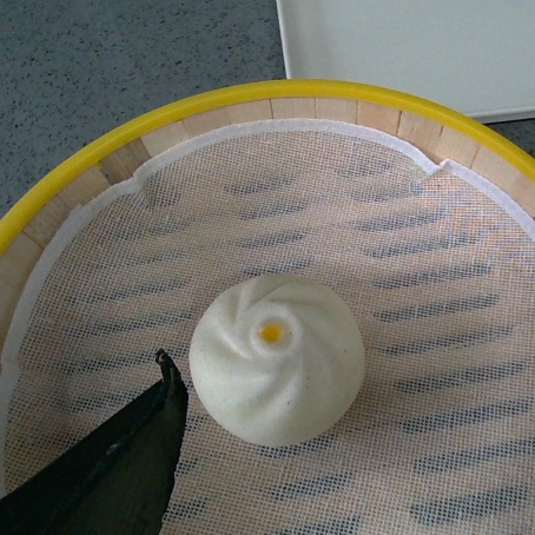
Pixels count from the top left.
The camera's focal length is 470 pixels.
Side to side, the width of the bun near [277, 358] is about 2.1 inches.
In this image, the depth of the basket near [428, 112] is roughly 6.8 inches.
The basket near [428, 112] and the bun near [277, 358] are 4.2 inches apart.
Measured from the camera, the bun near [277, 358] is 5.2 inches away.
